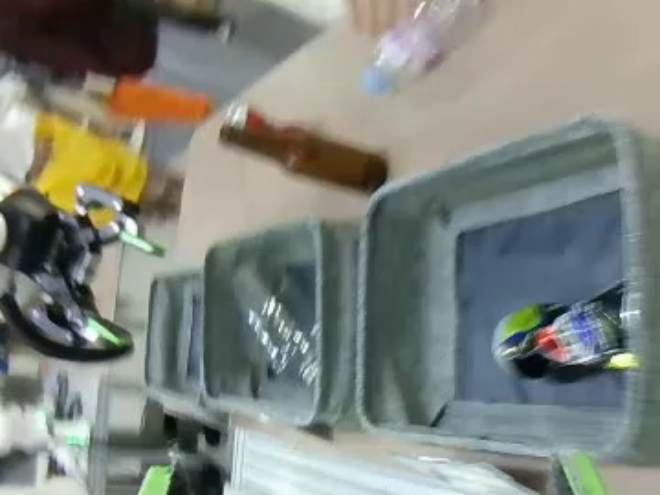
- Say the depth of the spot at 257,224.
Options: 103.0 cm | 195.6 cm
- 103.0 cm
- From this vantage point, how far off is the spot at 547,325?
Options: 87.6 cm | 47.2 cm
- 47.2 cm
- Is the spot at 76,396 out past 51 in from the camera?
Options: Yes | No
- Yes
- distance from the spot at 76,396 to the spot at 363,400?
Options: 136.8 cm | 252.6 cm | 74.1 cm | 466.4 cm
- 252.6 cm
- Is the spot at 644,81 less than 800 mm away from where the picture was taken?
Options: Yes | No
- Yes
